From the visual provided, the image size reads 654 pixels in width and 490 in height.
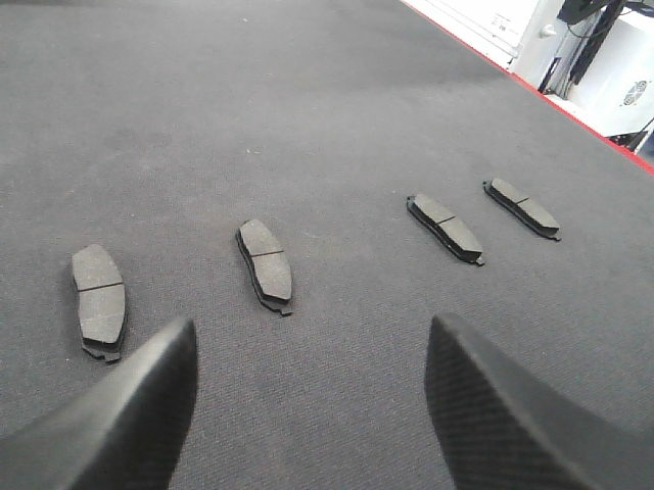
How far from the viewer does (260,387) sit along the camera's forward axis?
376 mm

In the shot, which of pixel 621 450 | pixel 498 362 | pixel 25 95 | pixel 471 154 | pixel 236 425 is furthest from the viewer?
pixel 471 154

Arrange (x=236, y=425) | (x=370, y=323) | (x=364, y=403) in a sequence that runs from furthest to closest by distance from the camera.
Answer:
(x=370, y=323) > (x=364, y=403) > (x=236, y=425)

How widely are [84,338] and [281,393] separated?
0.484ft

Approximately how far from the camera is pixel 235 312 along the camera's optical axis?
1.379 ft

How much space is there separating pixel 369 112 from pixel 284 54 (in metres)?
0.201

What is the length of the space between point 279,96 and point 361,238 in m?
0.297

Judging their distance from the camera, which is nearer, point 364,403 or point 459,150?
point 364,403

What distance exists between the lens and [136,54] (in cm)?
72.7

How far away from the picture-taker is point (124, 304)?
0.389 m

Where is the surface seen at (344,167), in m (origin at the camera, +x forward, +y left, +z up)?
(0.618, -0.041, 0.068)

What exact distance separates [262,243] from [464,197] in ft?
0.941

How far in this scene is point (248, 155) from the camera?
59.5 cm

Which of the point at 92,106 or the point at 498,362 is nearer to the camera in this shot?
the point at 498,362

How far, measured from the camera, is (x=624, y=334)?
503 mm

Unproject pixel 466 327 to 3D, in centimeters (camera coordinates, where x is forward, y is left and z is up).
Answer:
(11.0, -3.4, -2.3)

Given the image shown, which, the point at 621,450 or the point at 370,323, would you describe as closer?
the point at 621,450

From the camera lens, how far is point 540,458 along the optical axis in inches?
2.78

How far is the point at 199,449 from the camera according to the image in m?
0.334

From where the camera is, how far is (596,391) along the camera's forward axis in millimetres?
442

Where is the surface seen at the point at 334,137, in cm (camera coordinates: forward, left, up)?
(67.0, -3.0, 11.5)

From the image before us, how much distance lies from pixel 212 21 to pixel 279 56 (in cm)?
15.1

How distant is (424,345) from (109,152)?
37.9 centimetres
